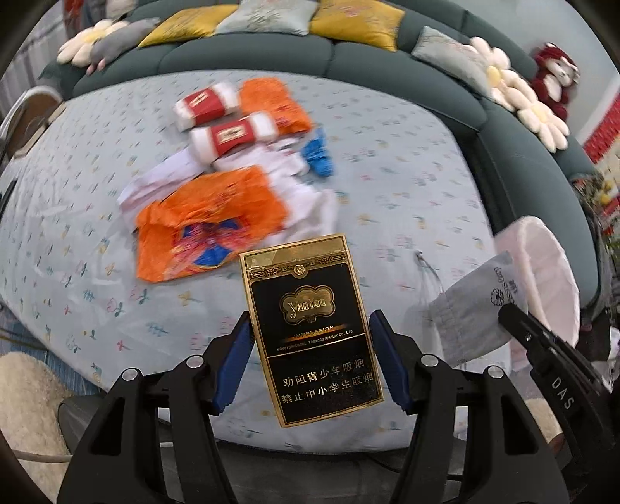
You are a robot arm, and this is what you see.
Any idea how wide the black-and-gold cigarette pack at [314, 330] is? Measure in centimeters. Around 5.4 centimeters
So how far away from us is the black-and-gold cigarette pack at [314, 330] in this picture? Measure in centimeters. Around 10.8 centimeters
